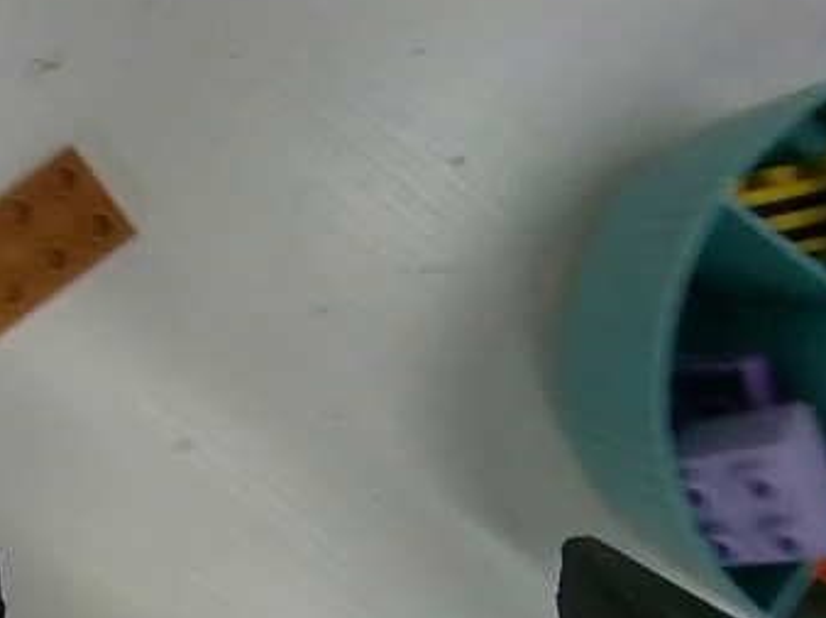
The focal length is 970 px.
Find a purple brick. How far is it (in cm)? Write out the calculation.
Location: (773, 501)
Edge pixels: (750, 410), (784, 561)
Size in pixels = sqrt((784 - 750)**2 + (561 - 410)**2) = 155 px
Physical size ~ 3.6 cm
Distance = focal length * physical size / size in pixels = 970 * 3.6 / 155 = 22.5 cm
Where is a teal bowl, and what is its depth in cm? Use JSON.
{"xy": [685, 272], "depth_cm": 21.6}
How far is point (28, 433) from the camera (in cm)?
29.7
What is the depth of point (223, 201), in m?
0.294
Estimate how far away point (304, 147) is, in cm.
29.5
